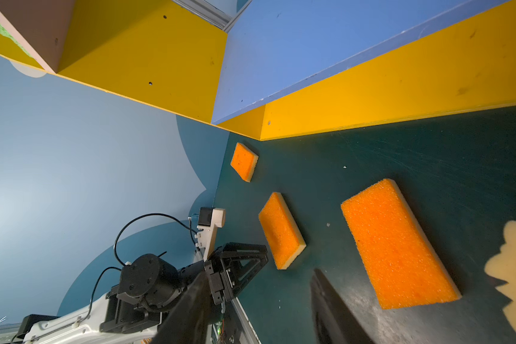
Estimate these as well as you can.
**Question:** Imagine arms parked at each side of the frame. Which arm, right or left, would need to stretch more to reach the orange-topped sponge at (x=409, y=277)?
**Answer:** left

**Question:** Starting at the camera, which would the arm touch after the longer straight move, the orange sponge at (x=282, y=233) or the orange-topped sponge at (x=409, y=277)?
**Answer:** the orange sponge

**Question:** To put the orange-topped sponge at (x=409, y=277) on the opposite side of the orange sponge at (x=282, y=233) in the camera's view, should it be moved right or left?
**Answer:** left

